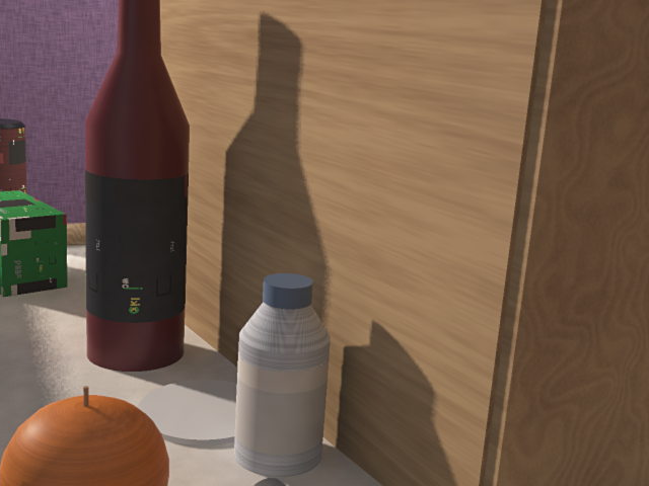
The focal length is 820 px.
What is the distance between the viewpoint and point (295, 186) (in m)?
0.555

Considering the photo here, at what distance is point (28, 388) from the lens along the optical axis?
0.597 m

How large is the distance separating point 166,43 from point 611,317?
0.459 m

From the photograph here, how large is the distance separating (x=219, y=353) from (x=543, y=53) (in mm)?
403

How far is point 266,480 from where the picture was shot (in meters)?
0.440

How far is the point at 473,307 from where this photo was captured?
16.40 inches

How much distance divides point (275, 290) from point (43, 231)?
383 millimetres

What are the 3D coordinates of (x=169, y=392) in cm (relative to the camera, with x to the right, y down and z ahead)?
(-11.1, 10.8, 59.5)

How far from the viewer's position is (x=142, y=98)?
0.591 metres

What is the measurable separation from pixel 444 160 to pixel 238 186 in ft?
0.780

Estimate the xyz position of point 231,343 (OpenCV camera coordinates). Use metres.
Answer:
(-0.074, 0.081, 0.660)

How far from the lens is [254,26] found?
585 mm

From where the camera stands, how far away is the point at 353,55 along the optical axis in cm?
48.6

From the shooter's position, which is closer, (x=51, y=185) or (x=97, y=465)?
(x=97, y=465)

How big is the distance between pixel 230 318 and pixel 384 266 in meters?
0.216

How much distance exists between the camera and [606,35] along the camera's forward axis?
0.378m

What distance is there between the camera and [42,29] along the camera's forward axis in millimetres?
1240

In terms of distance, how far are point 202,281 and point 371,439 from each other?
25.1cm

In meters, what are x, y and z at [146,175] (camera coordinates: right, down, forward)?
(-0.128, -0.049, 0.598)

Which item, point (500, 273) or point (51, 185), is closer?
point (500, 273)
